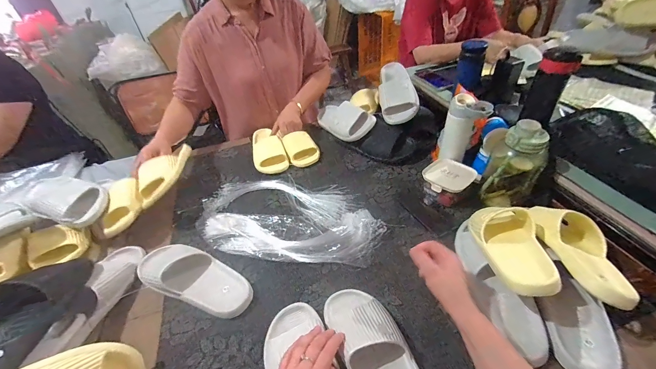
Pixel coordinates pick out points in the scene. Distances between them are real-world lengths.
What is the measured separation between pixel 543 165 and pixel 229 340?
72.6 centimetres

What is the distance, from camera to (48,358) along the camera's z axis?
44.8cm

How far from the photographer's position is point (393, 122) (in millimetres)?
865

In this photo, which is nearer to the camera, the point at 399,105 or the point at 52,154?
the point at 399,105

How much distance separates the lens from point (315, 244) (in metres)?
0.64

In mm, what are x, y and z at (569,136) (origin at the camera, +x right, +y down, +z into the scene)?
(565, -112, 658)

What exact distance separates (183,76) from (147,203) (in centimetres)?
47.1

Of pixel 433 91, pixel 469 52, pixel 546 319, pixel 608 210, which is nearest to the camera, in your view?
pixel 546 319

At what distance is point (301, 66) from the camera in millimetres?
1003

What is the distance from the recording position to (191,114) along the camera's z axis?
95.9 cm

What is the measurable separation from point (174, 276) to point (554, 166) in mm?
857

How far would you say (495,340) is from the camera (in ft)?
1.28

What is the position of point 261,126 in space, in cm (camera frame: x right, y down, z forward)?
(-24.5, -21.3, 103.1)

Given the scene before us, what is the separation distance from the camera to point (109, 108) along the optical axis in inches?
79.91

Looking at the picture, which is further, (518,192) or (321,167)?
(321,167)

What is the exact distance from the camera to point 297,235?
678mm

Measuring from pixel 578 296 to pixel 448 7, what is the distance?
1.23 meters

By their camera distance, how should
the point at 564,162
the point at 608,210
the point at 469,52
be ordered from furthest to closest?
the point at 469,52
the point at 564,162
the point at 608,210

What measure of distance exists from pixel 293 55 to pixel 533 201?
0.83 metres

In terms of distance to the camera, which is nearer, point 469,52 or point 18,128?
point 469,52

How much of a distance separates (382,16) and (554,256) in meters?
2.41

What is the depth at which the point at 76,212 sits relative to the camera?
2.113 ft

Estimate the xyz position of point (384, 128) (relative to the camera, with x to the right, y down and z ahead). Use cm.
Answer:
(17.5, -17.3, 86.6)
